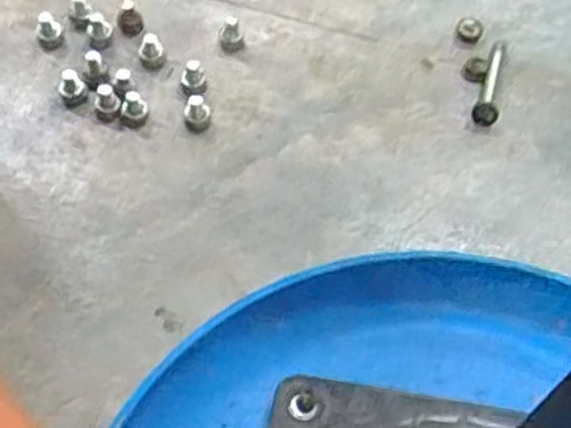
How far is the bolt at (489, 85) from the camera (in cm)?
44.7
